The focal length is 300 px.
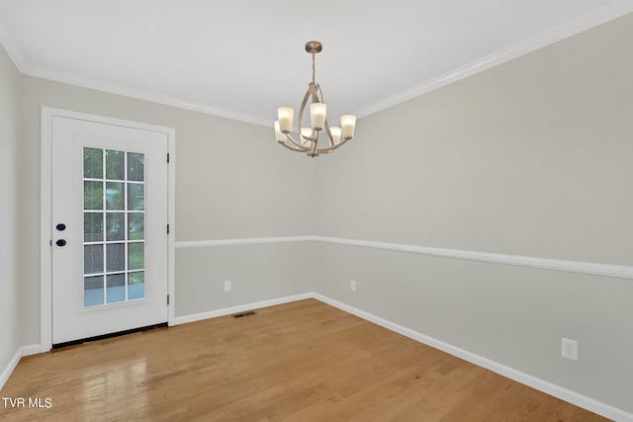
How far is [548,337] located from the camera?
209 cm

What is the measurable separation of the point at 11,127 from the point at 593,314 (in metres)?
4.39

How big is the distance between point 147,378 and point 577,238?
10.5ft

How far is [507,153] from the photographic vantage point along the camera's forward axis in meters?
2.31

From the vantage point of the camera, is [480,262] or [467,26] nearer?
[467,26]

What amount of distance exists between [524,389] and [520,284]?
733 mm

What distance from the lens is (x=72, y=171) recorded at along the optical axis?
2775mm

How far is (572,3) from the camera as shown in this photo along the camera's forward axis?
1780mm

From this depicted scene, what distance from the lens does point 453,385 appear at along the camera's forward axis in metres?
2.18

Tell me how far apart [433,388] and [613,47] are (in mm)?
2504

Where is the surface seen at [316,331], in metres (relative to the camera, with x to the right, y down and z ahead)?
(0.01, 1.27, 3.14)

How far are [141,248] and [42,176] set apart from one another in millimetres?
1043

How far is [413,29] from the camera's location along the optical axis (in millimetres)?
2037

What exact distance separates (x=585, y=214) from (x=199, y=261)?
3.50m

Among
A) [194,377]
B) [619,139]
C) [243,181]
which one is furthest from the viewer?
[243,181]

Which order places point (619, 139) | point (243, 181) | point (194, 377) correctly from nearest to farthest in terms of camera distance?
point (619, 139) < point (194, 377) < point (243, 181)

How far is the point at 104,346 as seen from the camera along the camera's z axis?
2777mm

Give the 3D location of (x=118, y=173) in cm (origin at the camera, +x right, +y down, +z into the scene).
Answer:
(-199, -38, 300)

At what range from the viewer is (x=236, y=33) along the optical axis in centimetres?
208

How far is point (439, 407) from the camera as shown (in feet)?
6.39

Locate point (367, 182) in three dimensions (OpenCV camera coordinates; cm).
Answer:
(60, -34, 353)

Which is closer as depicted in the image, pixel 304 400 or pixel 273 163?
pixel 304 400
